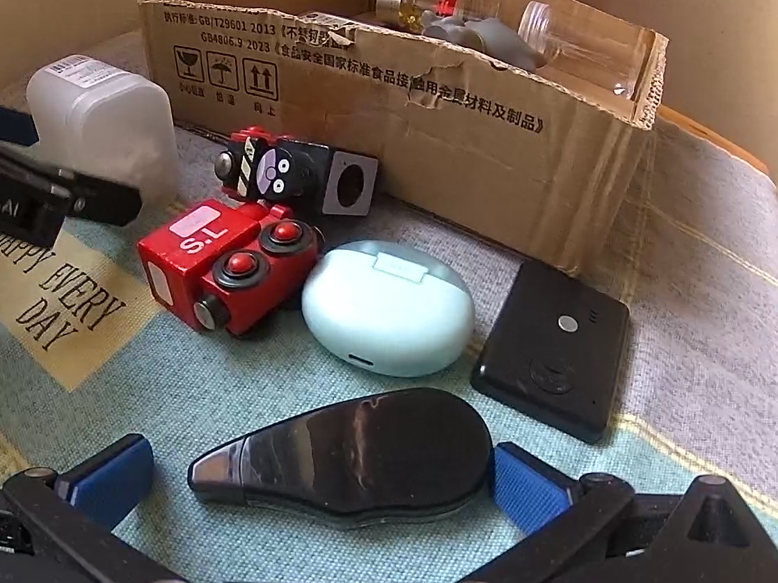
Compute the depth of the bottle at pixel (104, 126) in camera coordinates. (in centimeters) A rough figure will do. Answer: 18 cm
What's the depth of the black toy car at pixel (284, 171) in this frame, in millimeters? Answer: 182 mm
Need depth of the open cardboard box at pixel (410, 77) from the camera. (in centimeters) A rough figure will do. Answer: 18 cm
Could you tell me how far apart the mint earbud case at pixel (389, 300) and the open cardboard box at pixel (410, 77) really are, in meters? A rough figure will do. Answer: 0.09 m
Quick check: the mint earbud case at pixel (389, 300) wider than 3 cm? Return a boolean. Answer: true
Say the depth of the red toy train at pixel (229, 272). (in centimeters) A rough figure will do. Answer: 16 cm
